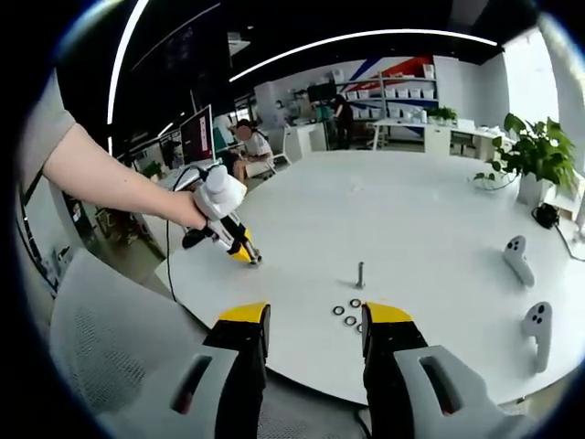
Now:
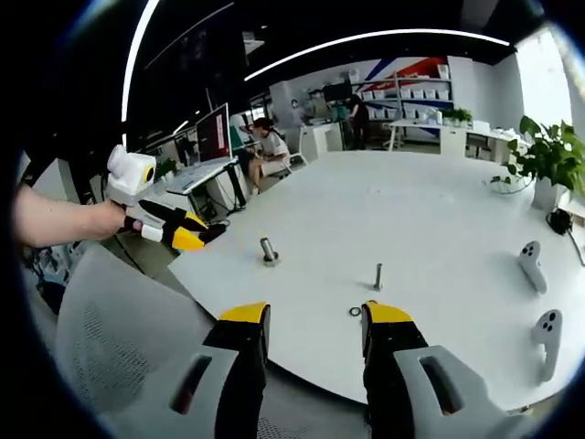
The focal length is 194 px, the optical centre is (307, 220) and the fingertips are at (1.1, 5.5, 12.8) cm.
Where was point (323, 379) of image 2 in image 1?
[316, 379]
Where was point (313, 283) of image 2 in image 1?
[297, 284]
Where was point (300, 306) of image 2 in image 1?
[285, 307]
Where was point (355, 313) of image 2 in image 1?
[338, 312]
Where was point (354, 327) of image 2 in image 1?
[339, 327]
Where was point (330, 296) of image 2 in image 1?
[314, 296]
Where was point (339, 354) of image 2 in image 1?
[327, 354]
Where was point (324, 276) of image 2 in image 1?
[307, 276]
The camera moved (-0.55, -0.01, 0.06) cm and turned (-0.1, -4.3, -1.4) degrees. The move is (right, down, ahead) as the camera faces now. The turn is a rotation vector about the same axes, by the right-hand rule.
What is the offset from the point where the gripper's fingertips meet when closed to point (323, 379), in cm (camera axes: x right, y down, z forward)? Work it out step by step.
Match in image 1: (316, 379)
Lens distortion: too large to triangulate
Depth ≈ 19.2 cm
Right of the camera ≈ 2.0 cm
Down from the camera ≈ 21.0 cm
From the fingertips = (right, down, depth) - fingertips = (2.0, 21.0, 19.2) - (1.1, 5.5, 12.8) = (0.9, 15.5, 6.4) cm
Would closing now pinch that exact spot? no
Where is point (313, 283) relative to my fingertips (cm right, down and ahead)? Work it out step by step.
Match in image 1: (297, 284)
Lens distortion: small
Corrected for the turn = (297, 284) rotated by (0.1, 4.3, 1.4) degrees = (310, 283)
Shift in x = 310 - 313 = -3 px, too small to triangulate
Depth ≈ 34.8 cm
Right of the camera ≈ 1.1 cm
Down from the camera ≈ 11.9 cm
From the fingertips = (right, down, depth) - fingertips = (1.1, 11.9, 34.8) - (1.1, 5.5, 12.8) = (0.0, 6.4, 22.0) cm
Would closing now pinch that exact spot? no
